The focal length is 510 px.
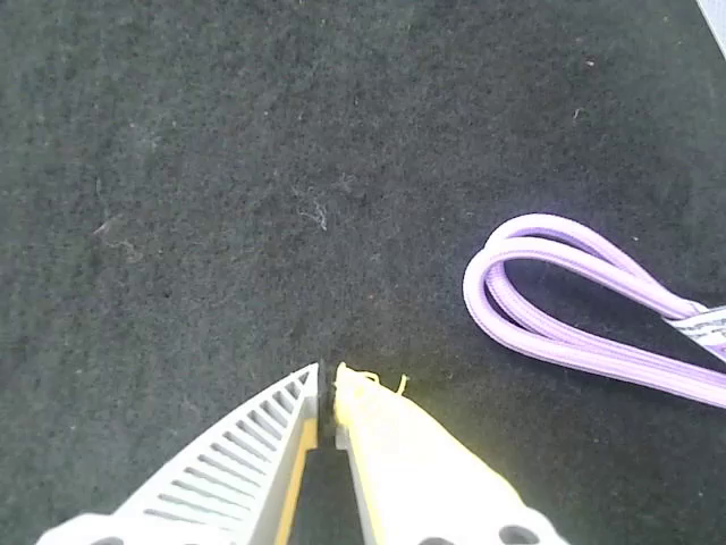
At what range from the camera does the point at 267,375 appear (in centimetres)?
14.3

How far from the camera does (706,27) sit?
0.16 meters

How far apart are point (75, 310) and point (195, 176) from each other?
1.96 inches

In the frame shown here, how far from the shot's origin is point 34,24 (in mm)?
152

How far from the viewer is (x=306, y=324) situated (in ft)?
0.48

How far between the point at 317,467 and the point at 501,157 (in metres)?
0.10

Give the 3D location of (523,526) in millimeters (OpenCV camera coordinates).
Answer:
(24, 35, 71)

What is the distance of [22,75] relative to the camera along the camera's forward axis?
0.15 m

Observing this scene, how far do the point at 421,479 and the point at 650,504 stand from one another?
9.6 centimetres

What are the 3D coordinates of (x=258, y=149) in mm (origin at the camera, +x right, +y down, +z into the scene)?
(-27, -35, 150)

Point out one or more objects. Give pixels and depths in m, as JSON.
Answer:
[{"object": "purple strap", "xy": [564, 336], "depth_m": 0.140}]

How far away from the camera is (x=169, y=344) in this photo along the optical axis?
5.64 inches

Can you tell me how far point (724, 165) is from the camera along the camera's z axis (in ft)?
0.50

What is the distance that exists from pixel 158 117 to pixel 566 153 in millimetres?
120

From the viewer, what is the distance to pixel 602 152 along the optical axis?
5.98 inches
